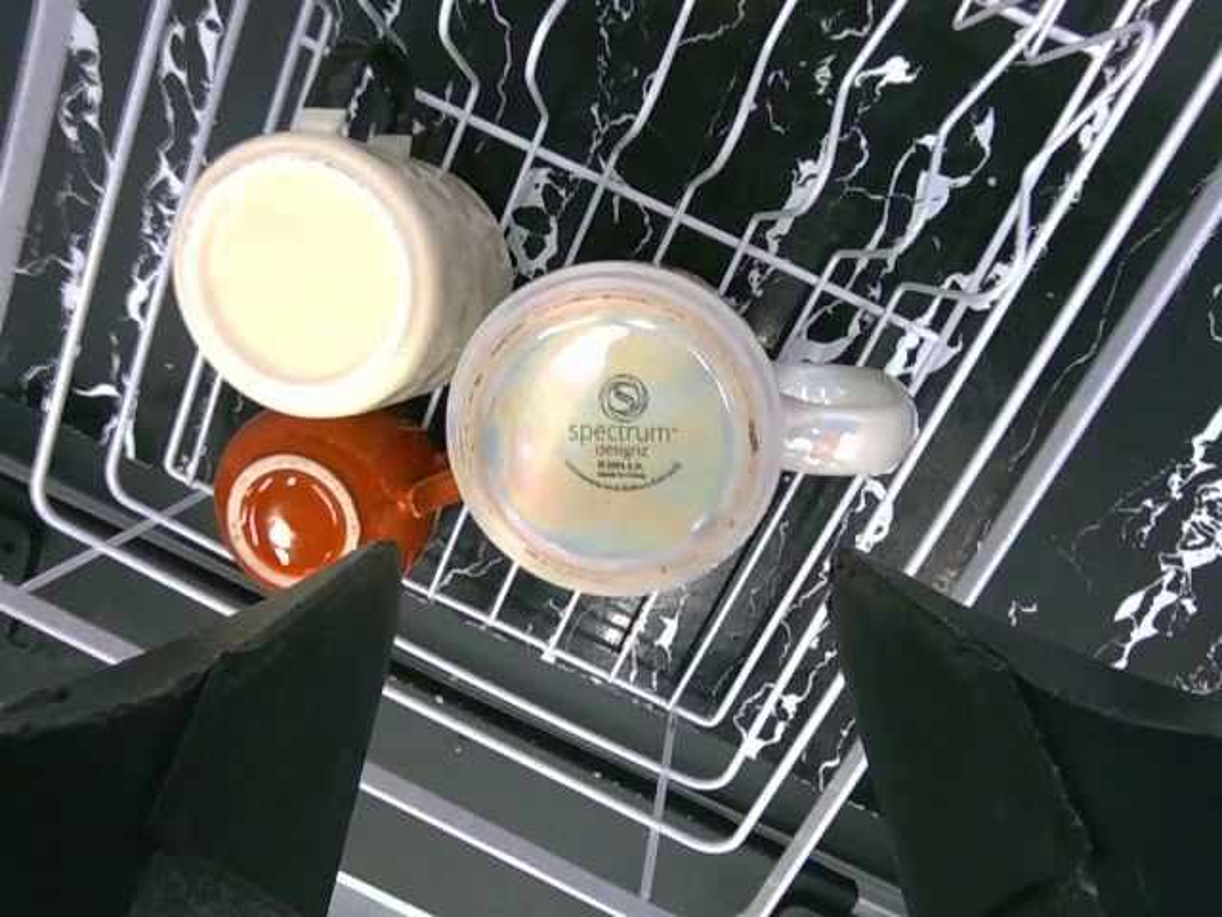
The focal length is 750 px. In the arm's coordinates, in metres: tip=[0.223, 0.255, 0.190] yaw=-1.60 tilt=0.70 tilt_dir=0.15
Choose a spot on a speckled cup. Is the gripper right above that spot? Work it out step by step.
Speckled cup: at (621, 421)
Where the gripper would land: (636, 513)
Offset right in the picture ≈ -0.004 m
Offset up in the picture ≈ 0.023 m
Picture right, in the arm's axes = (cos(yaw), sin(yaw)) = (cos(-1.60), sin(-1.60)) = (-0.029, -1.000)
Picture up, in the arm's axes = (-sin(yaw), cos(yaw)) = (1.000, -0.029)
Move = offset right * picture right + offset up * picture up = -0.004 * (-0.029, -1.000) + 0.023 * (1.000, -0.029) = (0.023, 0.003) m
Target = tip + move = (0.223, 0.255) + (0.023, 0.003) = (0.246, 0.258) m
Distance to move = sqrt(0.023^2 + 0.003^2) = 0.023 m
Lined up (within 0.02 m)? 0.023 >= 0.02, so no
